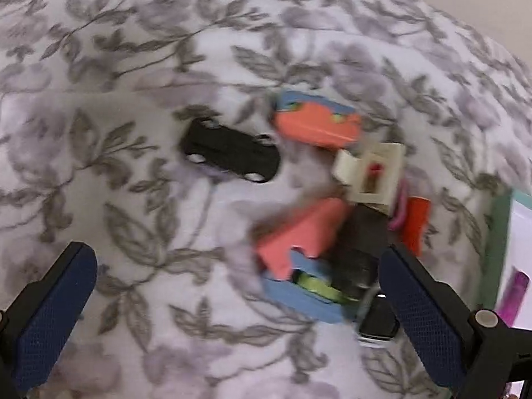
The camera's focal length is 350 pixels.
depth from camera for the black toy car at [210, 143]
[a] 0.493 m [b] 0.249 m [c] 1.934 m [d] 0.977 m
b

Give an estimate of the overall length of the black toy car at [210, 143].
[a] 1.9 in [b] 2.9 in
b

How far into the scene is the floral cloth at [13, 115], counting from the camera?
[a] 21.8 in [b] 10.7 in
b

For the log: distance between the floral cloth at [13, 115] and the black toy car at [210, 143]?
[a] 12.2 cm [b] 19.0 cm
b

